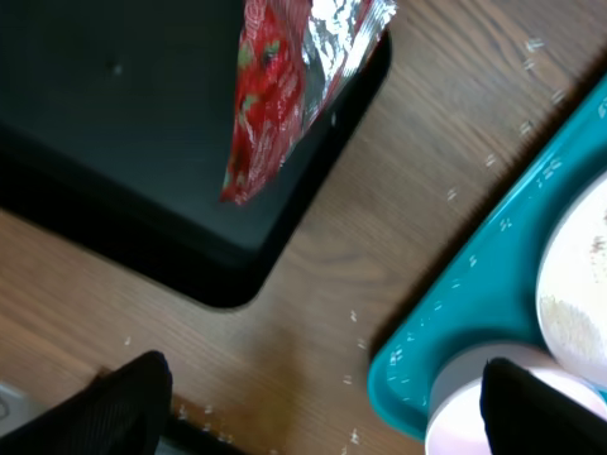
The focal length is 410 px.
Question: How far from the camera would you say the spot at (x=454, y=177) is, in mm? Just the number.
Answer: 249

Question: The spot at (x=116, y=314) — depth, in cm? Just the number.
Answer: 30.7

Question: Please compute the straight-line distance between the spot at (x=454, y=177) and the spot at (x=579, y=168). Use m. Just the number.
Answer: 0.075

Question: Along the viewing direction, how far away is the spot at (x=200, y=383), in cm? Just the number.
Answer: 32.6

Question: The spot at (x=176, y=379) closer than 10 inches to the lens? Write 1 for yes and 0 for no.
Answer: 0

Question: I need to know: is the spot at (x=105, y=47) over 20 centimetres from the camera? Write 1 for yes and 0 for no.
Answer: 1

